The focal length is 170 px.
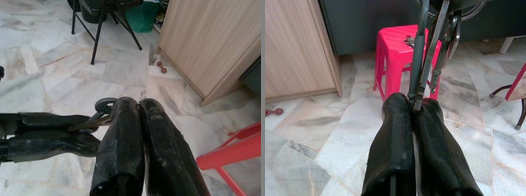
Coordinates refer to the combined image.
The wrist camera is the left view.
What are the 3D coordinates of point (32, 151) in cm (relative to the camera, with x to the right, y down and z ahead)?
(-7.8, 4.5, 13.2)

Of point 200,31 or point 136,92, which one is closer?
point 200,31

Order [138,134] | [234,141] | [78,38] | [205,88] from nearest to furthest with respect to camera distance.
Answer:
[138,134] → [234,141] → [205,88] → [78,38]

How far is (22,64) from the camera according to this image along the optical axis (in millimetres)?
1155

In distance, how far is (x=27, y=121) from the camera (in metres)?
0.146

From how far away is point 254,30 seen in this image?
69.0 centimetres

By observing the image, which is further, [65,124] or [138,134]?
[65,124]

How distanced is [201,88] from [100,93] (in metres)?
0.652

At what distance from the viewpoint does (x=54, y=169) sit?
0.798 metres

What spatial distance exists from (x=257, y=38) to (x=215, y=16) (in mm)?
226

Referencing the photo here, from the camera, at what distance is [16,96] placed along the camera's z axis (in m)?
1.008

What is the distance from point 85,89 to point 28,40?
0.665 metres

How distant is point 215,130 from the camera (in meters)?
1.006

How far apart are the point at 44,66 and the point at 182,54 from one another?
96.0 centimetres

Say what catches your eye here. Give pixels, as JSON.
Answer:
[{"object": "key blade", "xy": [101, 119]}]

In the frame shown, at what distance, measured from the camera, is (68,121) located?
159 millimetres

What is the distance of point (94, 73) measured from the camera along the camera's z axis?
1.175 meters

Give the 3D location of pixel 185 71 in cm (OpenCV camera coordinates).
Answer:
(38.0, -16.7, 112.9)
